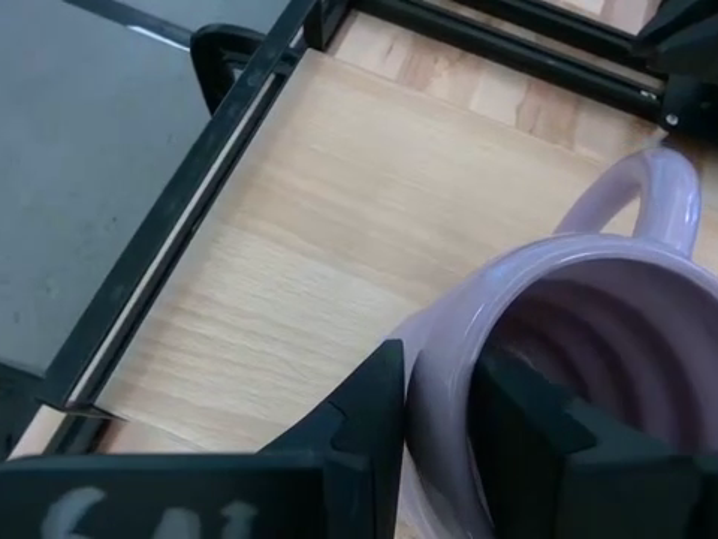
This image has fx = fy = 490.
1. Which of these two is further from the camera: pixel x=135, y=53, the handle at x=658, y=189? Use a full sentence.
Of pixel x=135, y=53 and the handle at x=658, y=189, the more distant from the viewpoint is pixel x=135, y=53.
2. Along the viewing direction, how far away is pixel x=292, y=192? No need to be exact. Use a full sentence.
Along the camera's viewing axis, pixel x=292, y=192 is 22 centimeters out.
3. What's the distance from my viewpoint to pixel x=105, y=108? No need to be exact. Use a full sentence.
The z-distance from the camera to pixel x=105, y=108 is 137 centimeters.
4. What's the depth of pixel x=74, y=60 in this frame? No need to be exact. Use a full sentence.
Measured from the camera, pixel x=74, y=60 is 142 centimeters away.
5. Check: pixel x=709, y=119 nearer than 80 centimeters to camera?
yes
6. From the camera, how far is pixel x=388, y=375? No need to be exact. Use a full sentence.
Pixel x=388, y=375 is at a depth of 8 centimeters.
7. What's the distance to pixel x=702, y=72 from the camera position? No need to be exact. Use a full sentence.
Pixel x=702, y=72 sits 22 centimeters from the camera.
